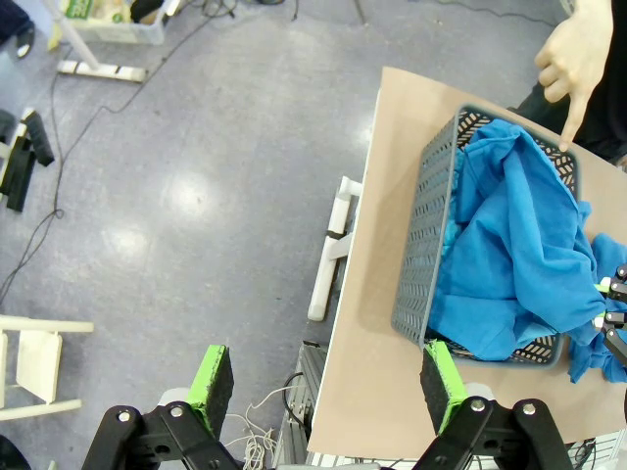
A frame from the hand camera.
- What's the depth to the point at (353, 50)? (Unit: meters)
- about 1.436 m
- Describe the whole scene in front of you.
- I'm looking down at a light brown table holding a grey plastic basket heaped with blue fabric, some of it spilling over the edge. A person's hand points down at the basket, and another gripper is at the right edge near the fabric. The grey floor beside the table has cables and a pale wooden piece of furniture on it.
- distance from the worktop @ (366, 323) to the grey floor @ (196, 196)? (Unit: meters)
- about 1.022 m
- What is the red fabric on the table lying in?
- The fabric is blue, not red; it's in a grey basket.
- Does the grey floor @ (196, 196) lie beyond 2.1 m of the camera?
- nope
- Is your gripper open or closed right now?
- My gripper is open, with its two fingers spread wide apart.
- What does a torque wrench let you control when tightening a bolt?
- How much turning force is applied.
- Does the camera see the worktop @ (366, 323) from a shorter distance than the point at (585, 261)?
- nope
